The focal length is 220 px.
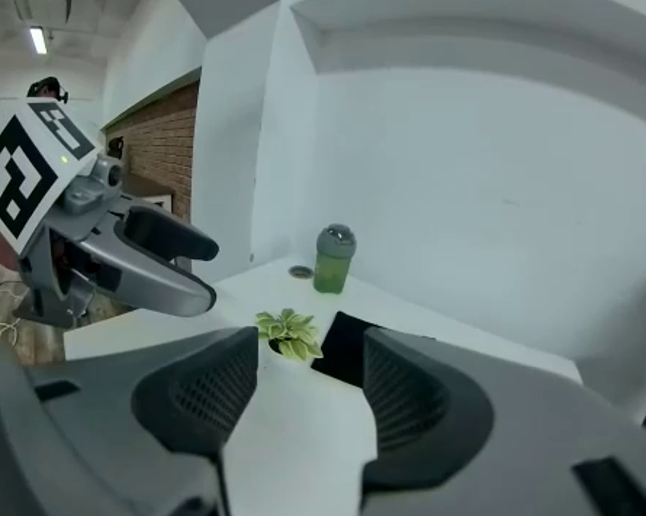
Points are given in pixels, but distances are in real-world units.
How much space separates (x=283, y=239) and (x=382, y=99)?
20.21 inches

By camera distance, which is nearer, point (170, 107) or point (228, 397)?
point (228, 397)

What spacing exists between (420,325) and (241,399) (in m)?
0.436

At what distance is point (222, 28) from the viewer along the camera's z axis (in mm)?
443

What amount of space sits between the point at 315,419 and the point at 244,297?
10.68 inches

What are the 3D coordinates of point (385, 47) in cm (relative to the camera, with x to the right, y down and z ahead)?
(17.2, -54.4, 40.3)

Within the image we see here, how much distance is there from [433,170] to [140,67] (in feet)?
7.701

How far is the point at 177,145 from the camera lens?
1.117m

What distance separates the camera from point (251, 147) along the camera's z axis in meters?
0.506

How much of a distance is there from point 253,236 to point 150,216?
432 mm

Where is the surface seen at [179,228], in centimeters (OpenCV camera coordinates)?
(-14.1, -2.5, 18.9)

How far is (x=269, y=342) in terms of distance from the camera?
29.3cm

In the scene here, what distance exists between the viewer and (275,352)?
0.284 m

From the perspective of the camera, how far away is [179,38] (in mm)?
688

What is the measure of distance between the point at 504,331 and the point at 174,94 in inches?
78.92

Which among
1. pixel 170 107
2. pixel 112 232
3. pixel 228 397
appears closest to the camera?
pixel 228 397

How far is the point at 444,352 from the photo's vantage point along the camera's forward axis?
70mm

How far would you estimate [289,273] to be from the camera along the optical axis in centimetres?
56.8

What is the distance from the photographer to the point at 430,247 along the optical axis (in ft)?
1.707

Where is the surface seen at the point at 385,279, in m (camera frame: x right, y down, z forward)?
(0.176, 0.062, 0.612)

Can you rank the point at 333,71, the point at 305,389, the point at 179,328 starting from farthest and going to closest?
the point at 333,71 → the point at 179,328 → the point at 305,389

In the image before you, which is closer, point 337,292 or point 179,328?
point 179,328

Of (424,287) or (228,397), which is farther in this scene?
(424,287)
